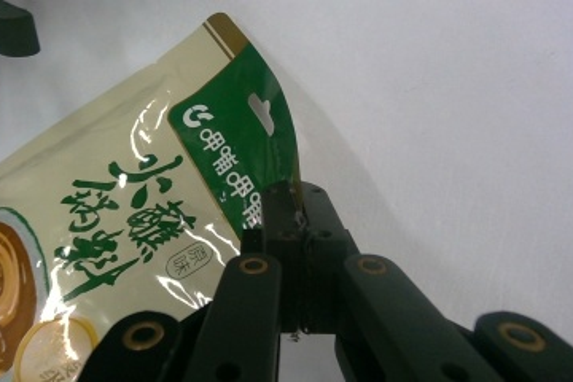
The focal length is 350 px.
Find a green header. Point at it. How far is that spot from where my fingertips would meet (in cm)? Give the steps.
Where the fingertips would meet: pixel (289, 210), depth ≈ 11.2 cm
Green header: pixel (244, 150), depth ≈ 13.0 cm
Forward = object depth - fingertip depth = 13.0 - 11.2 = 1.8 cm
Right of the fingertips ≈ -1.5 cm
Down from the fingertips ≈ -2.2 cm
Straight-line distance = √(forward² + right² + down²) = √(1.8² + (-1.5)² + (-2.2)²) = 3.2 cm
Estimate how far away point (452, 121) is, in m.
0.127
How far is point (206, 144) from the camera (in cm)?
13.6
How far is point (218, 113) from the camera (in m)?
0.140
